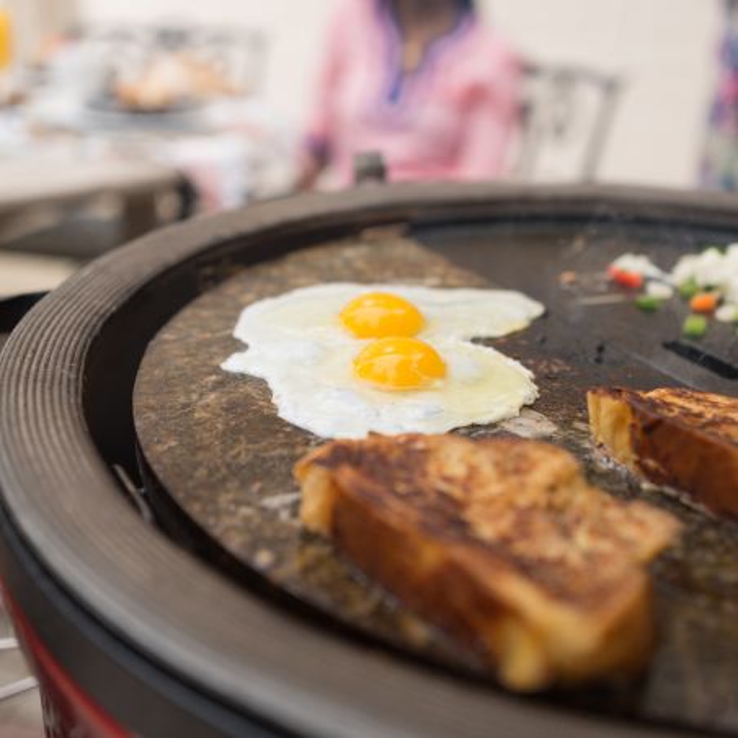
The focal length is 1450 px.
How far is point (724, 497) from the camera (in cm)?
50.6
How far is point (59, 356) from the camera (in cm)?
57.5
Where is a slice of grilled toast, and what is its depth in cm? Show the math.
Location: (495, 549)
Edges: (302, 461), (652, 624)
Span in pixels = √((652 − 302)² + (624 − 461)²) = 386 px
Real span ≈ 12.3 cm
Depth = focal length × real span / span in pixels = 1450 × 12.3 / 386 = 46.2 cm
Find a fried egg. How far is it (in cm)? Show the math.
Location: (386, 358)
Edges: (232, 355), (533, 377)
Span in pixels = √((533 − 232)² + (377 − 355)²) = 302 px
Real span ≈ 12.4 cm
Depth = focal length × real span / span in pixels = 1450 × 12.4 / 302 = 59.5 cm
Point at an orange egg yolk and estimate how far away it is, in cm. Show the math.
Location: (399, 364)
Edges: (355, 363), (444, 364)
Span in pixels = √((444 − 355)² + (364 − 363)²) = 89 px
Real span ≈ 3.6 cm
Depth = focal length × real span / span in pixels = 1450 × 3.6 / 89 = 58.7 cm
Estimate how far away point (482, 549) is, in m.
0.452
